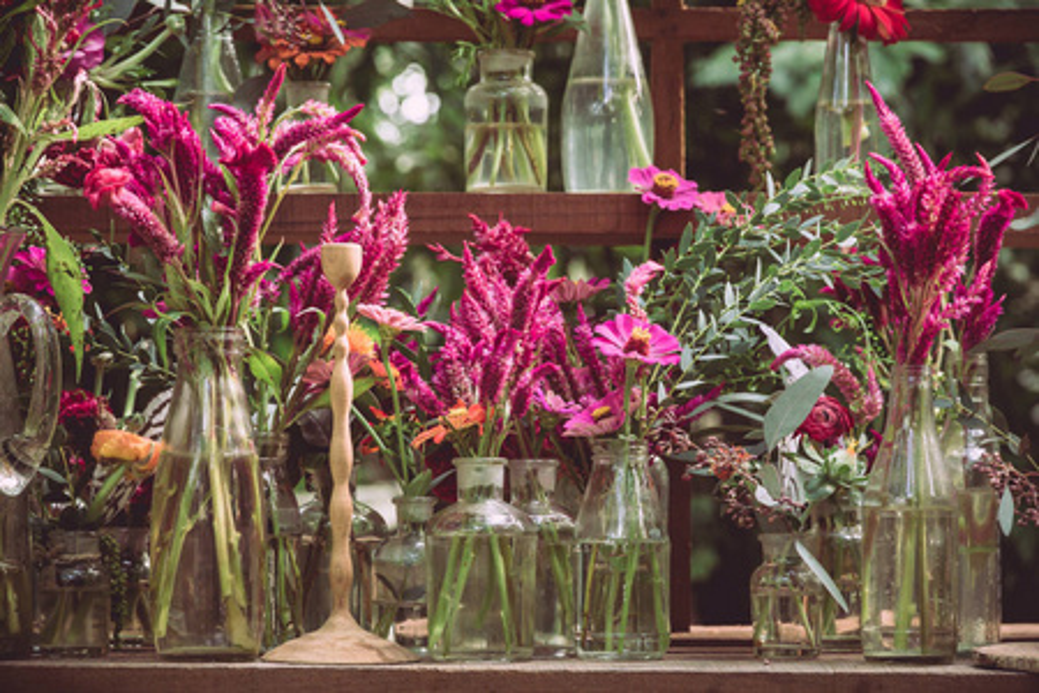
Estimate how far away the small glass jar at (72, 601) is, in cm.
250.6
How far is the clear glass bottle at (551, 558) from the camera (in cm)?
251.8
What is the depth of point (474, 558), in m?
2.445
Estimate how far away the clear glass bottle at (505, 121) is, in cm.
278.7
